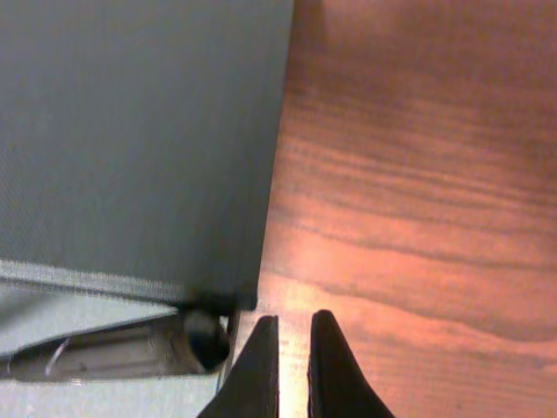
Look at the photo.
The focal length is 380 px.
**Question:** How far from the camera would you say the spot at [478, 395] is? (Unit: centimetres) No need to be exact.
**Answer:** 20

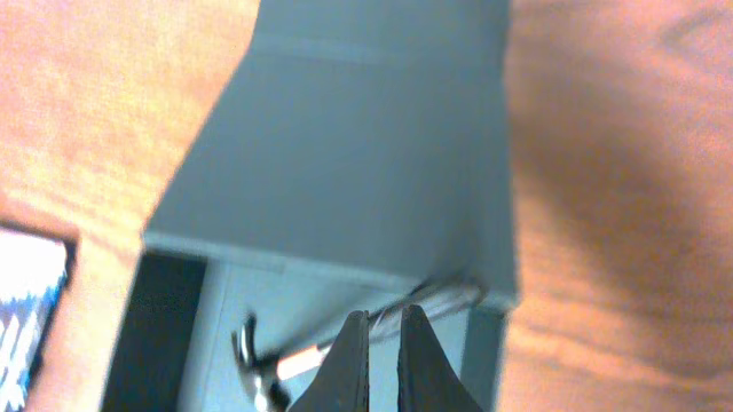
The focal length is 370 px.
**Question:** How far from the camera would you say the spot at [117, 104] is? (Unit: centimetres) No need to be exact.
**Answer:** 29

